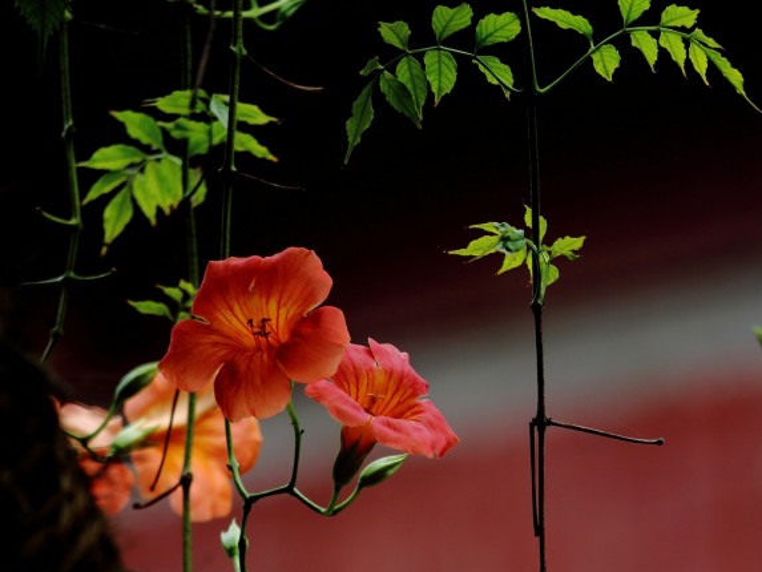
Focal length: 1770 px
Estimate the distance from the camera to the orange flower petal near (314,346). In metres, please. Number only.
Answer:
0.650
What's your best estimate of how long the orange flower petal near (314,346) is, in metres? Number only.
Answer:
0.031
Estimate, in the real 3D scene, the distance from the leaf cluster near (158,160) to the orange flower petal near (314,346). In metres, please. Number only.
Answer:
0.173
